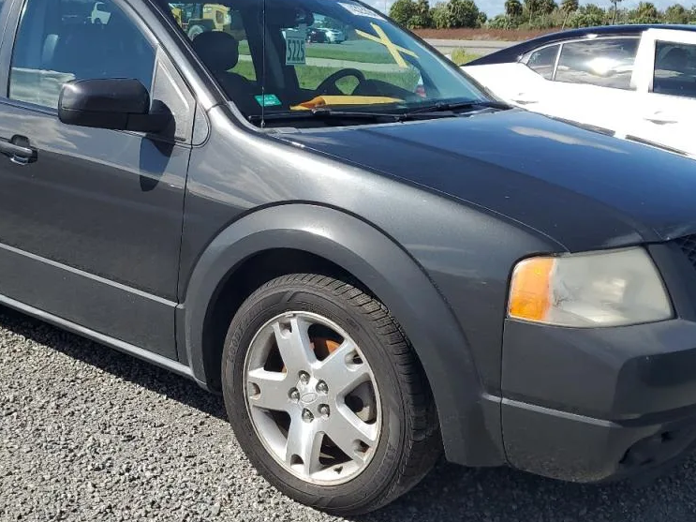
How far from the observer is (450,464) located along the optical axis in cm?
374

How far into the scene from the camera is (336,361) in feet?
10.3

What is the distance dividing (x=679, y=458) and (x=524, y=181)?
94cm

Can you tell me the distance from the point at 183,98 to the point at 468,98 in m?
1.35

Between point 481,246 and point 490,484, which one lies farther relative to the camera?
point 490,484

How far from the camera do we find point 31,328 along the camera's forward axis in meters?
4.91

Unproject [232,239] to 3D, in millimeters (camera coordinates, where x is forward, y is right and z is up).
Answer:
(3292, -379, 71)

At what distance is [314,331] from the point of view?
10.6 feet

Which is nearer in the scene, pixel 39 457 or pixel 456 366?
pixel 456 366

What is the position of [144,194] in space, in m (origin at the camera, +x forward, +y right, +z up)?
(3.55, -0.72, 0.24)

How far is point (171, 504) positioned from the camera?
330cm

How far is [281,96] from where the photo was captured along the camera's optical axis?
12.2 feet

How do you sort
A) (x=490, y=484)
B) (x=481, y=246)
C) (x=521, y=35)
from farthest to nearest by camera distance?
1. (x=521, y=35)
2. (x=490, y=484)
3. (x=481, y=246)

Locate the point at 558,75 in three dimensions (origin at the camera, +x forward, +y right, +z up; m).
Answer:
(7.89, 1.63, 1.44)

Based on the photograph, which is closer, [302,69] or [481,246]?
[481,246]

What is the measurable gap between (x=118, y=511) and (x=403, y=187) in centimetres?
139

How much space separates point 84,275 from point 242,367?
0.86 m

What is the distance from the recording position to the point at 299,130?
3453mm

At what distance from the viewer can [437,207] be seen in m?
2.96

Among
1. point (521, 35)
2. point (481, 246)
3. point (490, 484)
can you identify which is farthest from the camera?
point (521, 35)

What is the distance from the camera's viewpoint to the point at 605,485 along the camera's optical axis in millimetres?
3604

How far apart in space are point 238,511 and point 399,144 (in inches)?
52.0

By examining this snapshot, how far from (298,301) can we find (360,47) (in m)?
1.56
